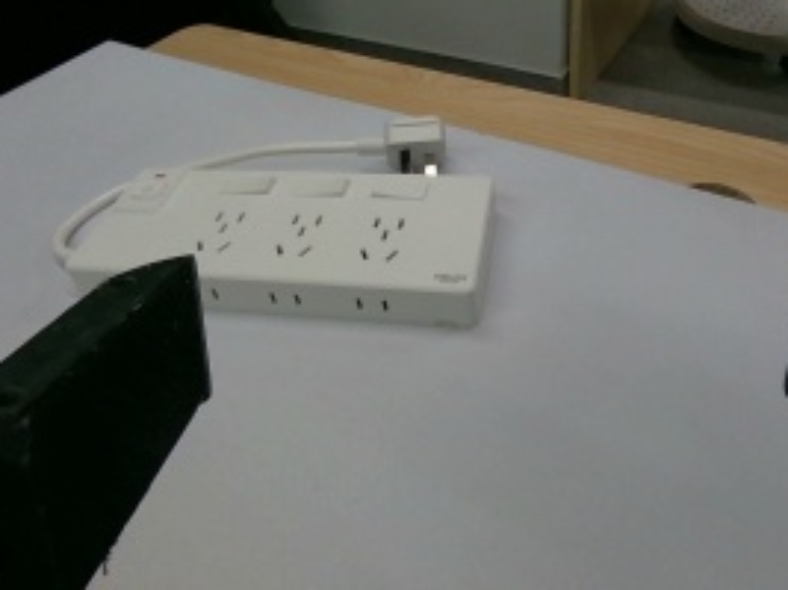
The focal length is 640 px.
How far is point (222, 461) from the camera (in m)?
0.26
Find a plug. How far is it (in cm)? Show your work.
Pixel: (411, 134)
Edge pixels: (388, 147), (444, 147)
Size in pixels = 444 - 388 = 56 px
Real size ≈ 3.3 cm
Depth = focal length * real size / size in pixels = 640 * 3.3 / 56 = 37.7 cm
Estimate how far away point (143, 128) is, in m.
0.47
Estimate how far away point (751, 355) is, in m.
0.27
